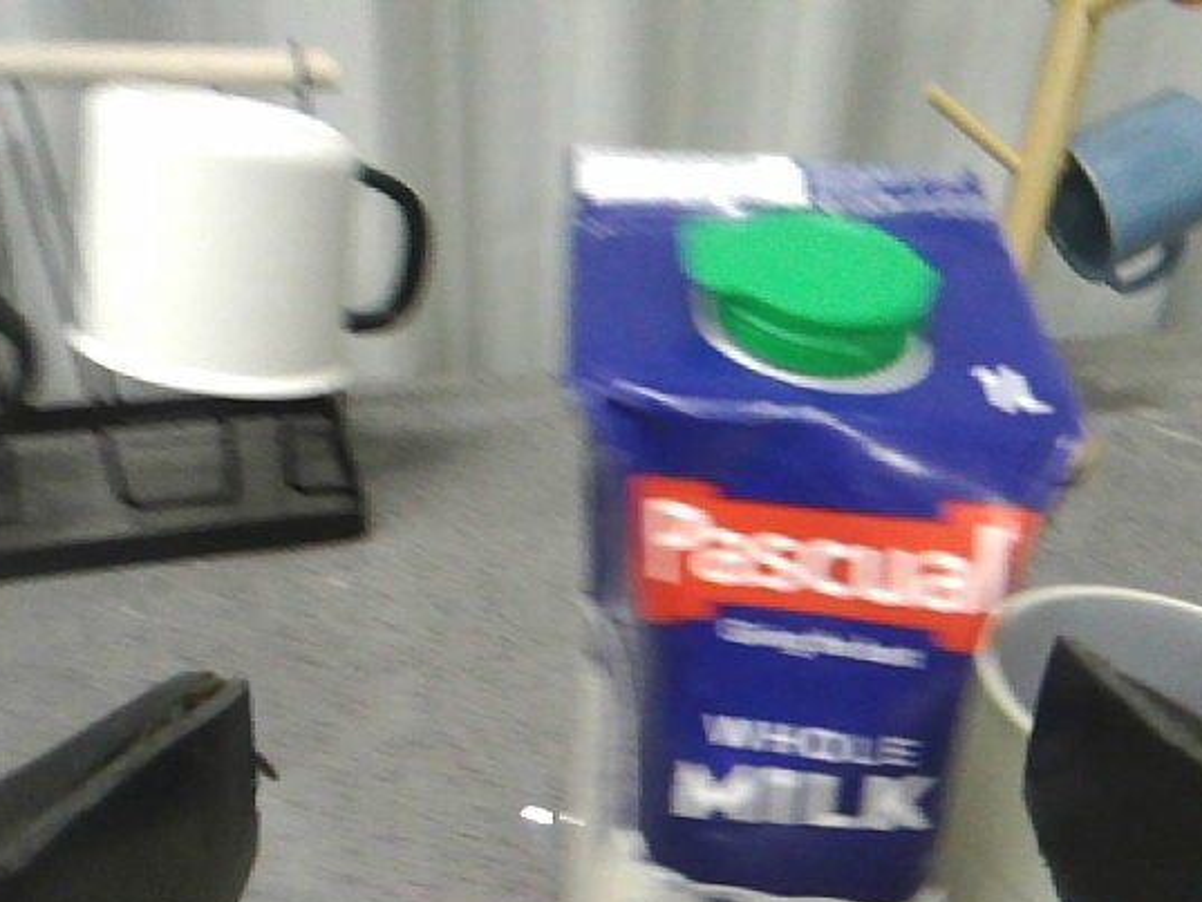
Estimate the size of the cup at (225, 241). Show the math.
True span ≈ 12.2 cm
Opposite edges: (81, 231), (423, 257)
Span in the image = sqrt((423 - 81)^2 + (257 - 231)^2) = 343 px
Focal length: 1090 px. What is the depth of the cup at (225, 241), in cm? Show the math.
Depth = focal length * true span / span in the image = 1090 * 12.2 / 343 = 38.8 cm
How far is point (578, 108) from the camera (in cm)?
58.5
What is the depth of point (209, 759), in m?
0.090
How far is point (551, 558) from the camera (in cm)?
45.9
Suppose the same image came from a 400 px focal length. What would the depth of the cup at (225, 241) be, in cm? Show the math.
Depth = focal length * true span / span in the image = 400 * 12.2 / 343 = 14.2 cm
